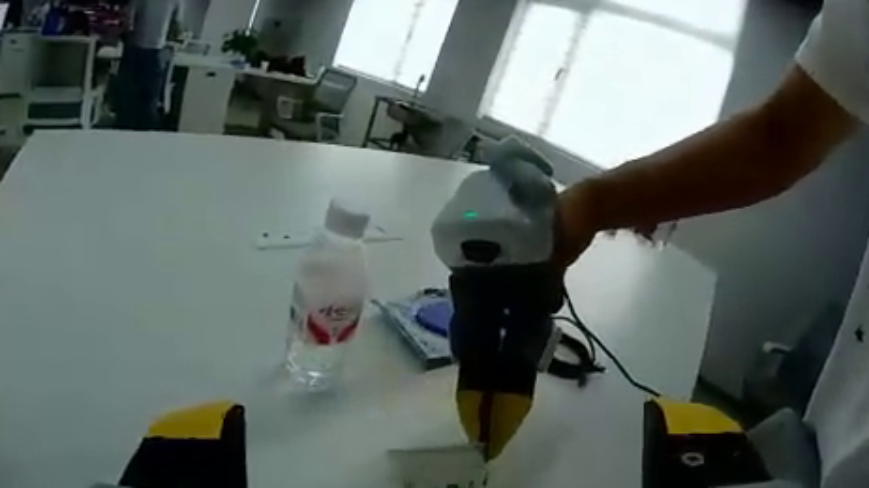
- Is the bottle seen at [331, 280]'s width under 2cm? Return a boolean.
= false
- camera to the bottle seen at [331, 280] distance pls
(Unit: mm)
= 289
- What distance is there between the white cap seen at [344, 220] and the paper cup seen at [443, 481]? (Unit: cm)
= 19.1
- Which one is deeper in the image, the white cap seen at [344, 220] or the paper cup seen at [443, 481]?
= white cap
